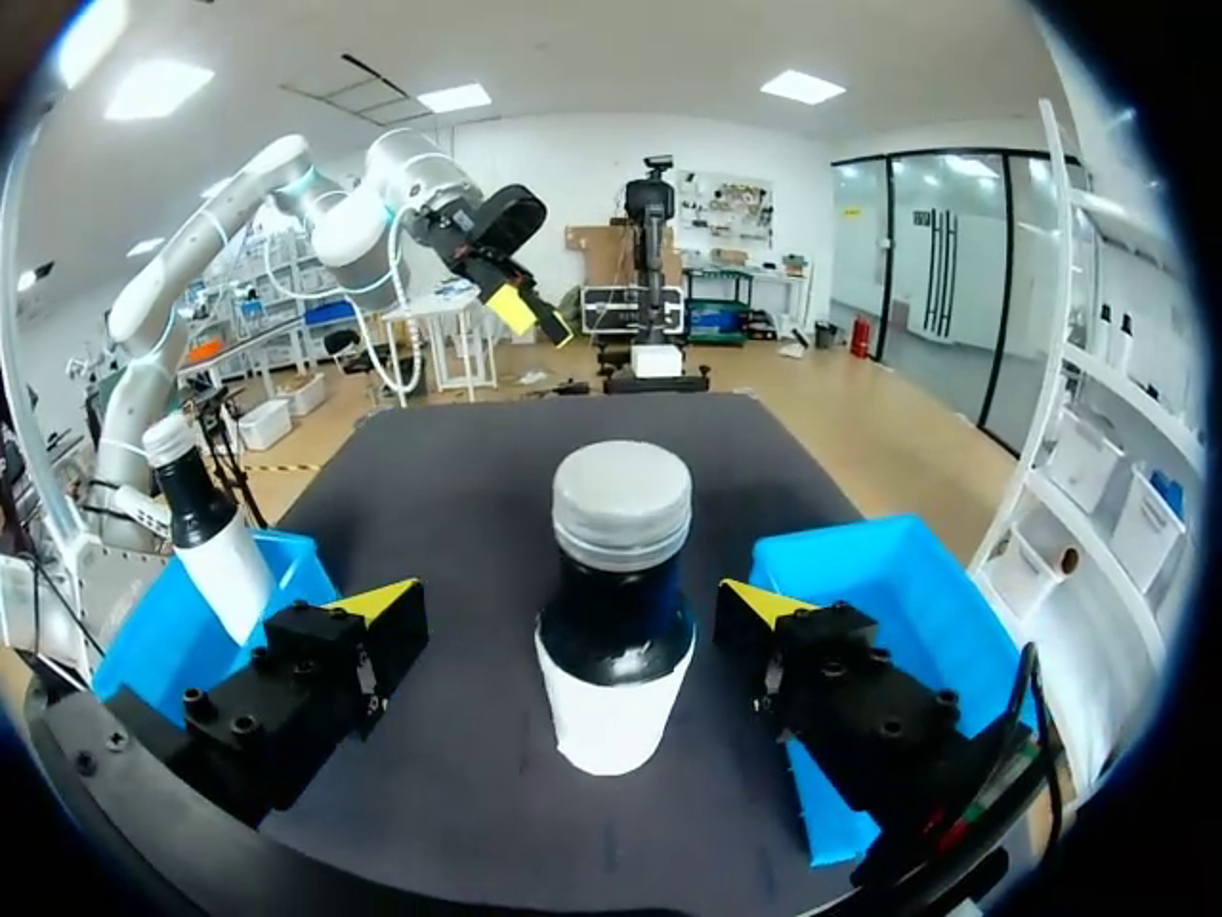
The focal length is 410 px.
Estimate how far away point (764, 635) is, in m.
0.085
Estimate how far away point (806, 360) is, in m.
3.375
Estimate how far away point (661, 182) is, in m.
2.066
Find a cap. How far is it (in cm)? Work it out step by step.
Position in the image: (621, 495)
Edges: (552, 507), (690, 507)
Span in the image = 690 - 552 = 138 px
Real span ~ 3.8 cm
Depth = focal length * real span / span in the image = 410 * 3.8 / 138 = 11.3 cm
